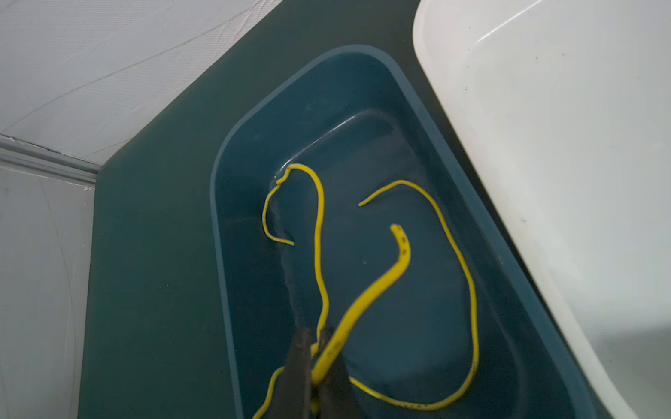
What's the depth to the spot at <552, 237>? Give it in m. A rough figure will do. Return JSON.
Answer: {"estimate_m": 0.17}
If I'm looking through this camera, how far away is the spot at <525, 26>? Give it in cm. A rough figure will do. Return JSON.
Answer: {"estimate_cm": 20}
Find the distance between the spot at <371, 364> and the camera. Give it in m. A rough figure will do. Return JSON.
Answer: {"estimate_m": 0.21}
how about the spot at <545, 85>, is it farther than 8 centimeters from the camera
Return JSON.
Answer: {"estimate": true}
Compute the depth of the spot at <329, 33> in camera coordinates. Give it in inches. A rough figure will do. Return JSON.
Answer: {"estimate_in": 11}
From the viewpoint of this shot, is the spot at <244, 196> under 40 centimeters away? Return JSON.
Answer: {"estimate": true}
